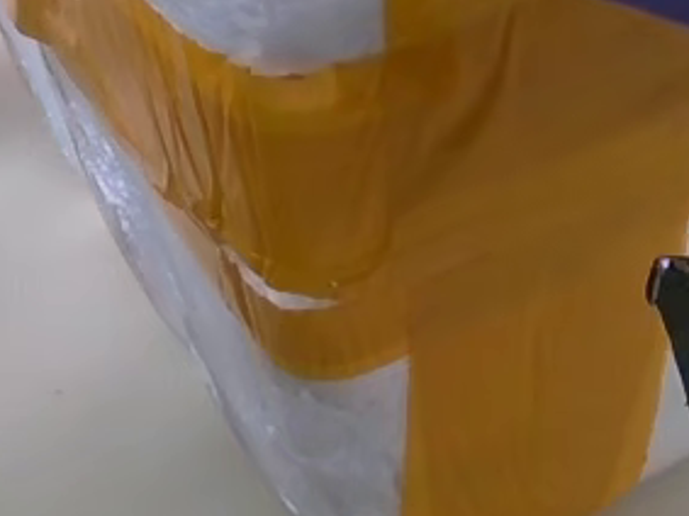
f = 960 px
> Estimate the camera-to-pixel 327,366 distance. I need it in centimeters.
About 13.5 centimeters
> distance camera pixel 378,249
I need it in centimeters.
About 11.7 centimeters
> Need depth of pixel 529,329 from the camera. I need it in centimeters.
About 15.0 centimeters
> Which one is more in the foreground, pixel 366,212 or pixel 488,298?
Pixel 366,212
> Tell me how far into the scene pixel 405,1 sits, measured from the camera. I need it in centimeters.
About 8.9 centimeters
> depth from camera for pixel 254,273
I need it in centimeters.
About 12.8 centimeters
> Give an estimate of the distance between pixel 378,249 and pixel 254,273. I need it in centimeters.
About 1.9 centimeters
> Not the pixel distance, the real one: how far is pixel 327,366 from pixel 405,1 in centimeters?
About 6.1 centimeters
